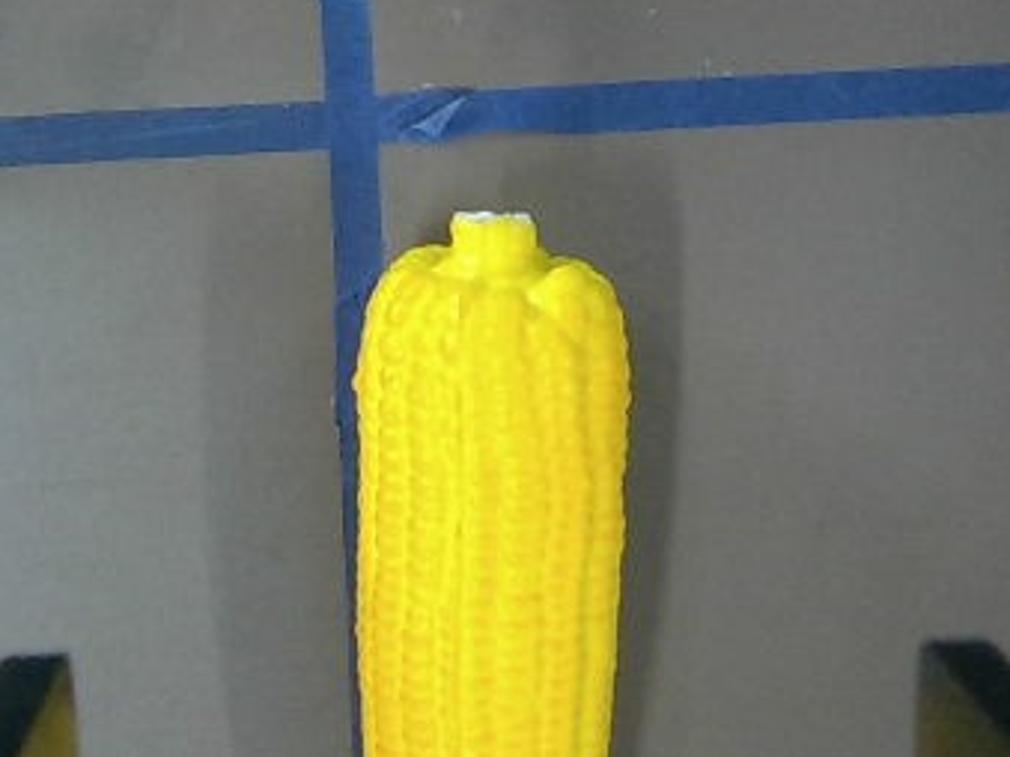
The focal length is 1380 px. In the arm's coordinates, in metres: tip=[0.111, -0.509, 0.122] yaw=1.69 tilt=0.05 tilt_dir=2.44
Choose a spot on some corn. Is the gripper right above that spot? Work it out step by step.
Corn: at (493, 368)
Where the gripper would land: (442, 481)
Offset right in the picture ≈ 0.008 m
Offset up in the picture ≈ 0.020 m
Picture right, in the arm's axes = (cos(yaw), sin(yaw)) = (cos(1.69), sin(1.69)) = (-0.119, 0.993)
Picture up, in the arm's axes = (-sin(yaw), cos(yaw)) = (-0.993, -0.119)
Move = offset right * picture right + offset up * picture up = 0.008 * (-0.119, 0.993) + 0.020 * (-0.993, -0.119) = (-0.021, 0.006) m
Goal = tip + move = (0.111, -0.509) + (-0.021, 0.006) = (0.090, -0.503) m
Distance to move = sqrt((-0.021)^2 + 0.006^2) = 0.022 m
Lined up (within 0.02 m)? 0.022 >= 0.02, so no
